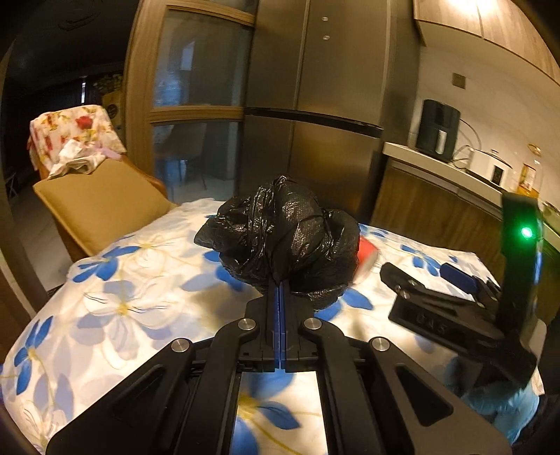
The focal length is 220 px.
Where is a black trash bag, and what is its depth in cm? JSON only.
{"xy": [277, 234], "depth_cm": 12.1}
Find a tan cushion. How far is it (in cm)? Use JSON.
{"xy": [102, 206], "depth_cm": 43.3}
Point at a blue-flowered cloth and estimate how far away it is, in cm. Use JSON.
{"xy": [156, 288], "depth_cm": 19.3}
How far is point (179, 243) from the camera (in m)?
0.275
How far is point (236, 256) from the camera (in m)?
0.133
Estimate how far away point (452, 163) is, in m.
0.846
